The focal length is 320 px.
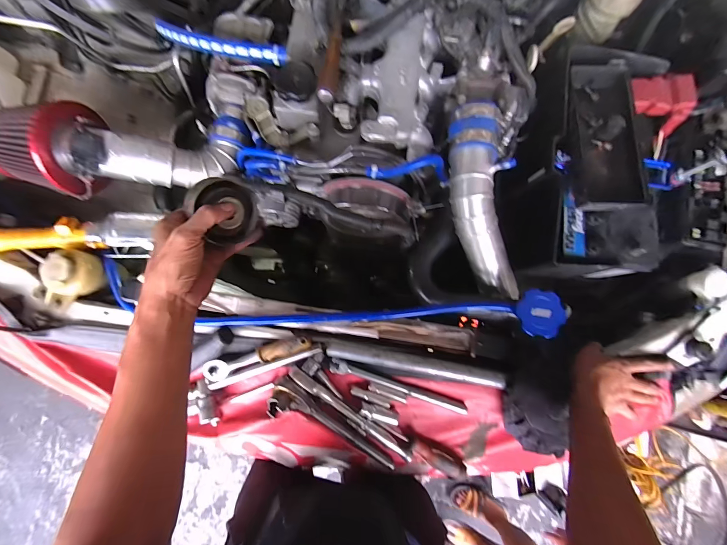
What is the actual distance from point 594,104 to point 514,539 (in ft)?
5.639

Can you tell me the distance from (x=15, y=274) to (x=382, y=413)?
0.640m

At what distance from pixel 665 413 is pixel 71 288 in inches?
40.53

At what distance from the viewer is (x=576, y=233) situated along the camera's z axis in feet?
1.661

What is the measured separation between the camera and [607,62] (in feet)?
1.627

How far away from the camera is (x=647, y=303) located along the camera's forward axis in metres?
0.625

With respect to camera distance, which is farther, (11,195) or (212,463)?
(212,463)

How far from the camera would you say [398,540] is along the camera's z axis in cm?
46.7

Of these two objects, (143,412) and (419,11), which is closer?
(143,412)

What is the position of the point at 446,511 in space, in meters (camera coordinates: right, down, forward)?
(0.408, 1.170, 1.561)

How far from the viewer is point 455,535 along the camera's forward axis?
139.1 centimetres

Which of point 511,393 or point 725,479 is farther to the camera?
point 725,479

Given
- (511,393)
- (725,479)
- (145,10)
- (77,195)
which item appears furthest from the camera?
(725,479)

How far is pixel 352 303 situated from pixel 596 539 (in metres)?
0.667

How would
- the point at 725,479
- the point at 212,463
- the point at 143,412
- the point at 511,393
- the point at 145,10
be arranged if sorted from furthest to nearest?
the point at 725,479, the point at 212,463, the point at 145,10, the point at 511,393, the point at 143,412

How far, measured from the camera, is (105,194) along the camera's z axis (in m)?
0.742

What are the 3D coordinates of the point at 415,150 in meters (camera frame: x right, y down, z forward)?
(0.084, -0.200, 0.521)

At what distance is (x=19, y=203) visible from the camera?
2.236ft

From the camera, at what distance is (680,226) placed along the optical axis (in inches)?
21.77

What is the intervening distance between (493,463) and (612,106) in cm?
168.6

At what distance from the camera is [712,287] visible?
543 millimetres

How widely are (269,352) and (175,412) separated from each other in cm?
17.5

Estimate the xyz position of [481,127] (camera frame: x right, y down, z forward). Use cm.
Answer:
(18.4, -22.6, 49.9)
